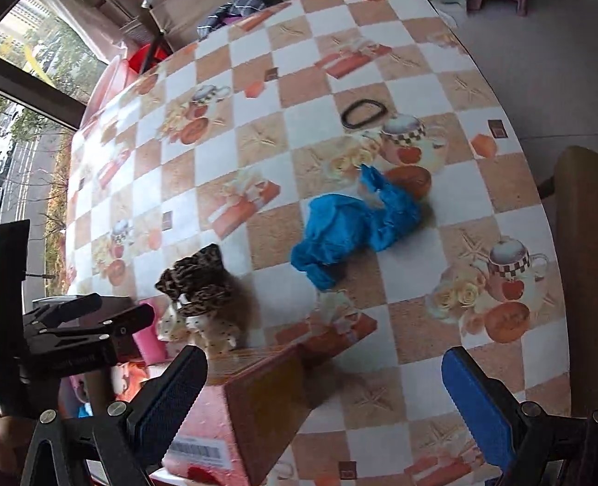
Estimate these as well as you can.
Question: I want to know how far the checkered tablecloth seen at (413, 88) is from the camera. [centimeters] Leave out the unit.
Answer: 28.4

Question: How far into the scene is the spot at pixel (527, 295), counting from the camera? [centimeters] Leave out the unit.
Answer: 21.4

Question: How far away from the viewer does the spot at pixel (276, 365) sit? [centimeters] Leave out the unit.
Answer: 21.2

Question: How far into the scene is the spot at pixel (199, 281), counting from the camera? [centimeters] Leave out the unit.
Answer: 27.6

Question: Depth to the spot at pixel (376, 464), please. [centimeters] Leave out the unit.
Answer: 22.5

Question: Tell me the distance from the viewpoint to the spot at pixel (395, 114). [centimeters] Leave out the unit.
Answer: 28.6

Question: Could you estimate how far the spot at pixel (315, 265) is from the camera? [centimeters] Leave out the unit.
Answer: 25.5

